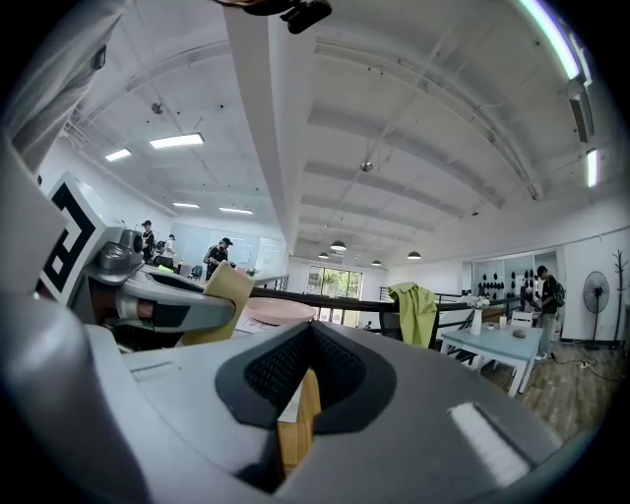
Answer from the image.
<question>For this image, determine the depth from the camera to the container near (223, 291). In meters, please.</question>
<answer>0.137 meters</answer>
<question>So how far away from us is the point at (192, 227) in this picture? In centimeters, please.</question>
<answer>510.2 centimeters</answer>
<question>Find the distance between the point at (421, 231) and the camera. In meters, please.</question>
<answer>4.804 meters</answer>
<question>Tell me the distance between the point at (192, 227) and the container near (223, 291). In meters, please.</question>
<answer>6.991 meters</answer>
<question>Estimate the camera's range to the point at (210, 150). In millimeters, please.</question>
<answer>2584 millimeters</answer>
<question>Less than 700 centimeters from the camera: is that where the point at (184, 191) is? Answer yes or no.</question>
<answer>yes</answer>
